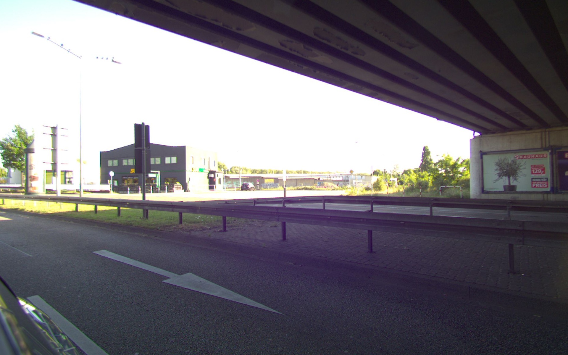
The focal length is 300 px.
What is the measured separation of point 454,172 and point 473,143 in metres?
30.9

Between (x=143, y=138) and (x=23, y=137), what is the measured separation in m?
45.8

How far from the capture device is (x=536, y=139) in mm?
19213

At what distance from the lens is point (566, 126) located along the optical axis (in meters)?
18.5

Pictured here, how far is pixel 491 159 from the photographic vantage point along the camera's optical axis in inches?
816

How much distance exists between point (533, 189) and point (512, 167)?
1.77m

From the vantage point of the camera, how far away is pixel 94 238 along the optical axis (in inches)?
318

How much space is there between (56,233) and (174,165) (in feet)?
134

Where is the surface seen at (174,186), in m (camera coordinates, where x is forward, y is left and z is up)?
(45.05, 15.96, -1.44)

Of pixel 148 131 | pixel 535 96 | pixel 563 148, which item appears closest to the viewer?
pixel 148 131

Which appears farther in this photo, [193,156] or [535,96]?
[193,156]

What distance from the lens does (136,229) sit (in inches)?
344

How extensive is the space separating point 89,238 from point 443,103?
15.1 meters

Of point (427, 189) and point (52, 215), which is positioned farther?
point (427, 189)

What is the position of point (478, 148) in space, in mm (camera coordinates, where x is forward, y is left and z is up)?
(21284, -14342, 1930)

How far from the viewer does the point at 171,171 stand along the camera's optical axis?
159 feet

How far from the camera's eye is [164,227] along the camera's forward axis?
8678mm

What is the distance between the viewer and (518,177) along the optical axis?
64.8 ft

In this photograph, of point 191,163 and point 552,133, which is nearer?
point 552,133

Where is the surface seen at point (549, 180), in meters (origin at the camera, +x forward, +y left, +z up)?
(18.72, -17.13, -0.26)

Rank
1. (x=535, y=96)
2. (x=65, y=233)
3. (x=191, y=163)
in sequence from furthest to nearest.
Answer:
(x=191, y=163) > (x=535, y=96) > (x=65, y=233)

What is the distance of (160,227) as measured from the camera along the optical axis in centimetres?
861

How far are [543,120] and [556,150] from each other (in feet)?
7.54
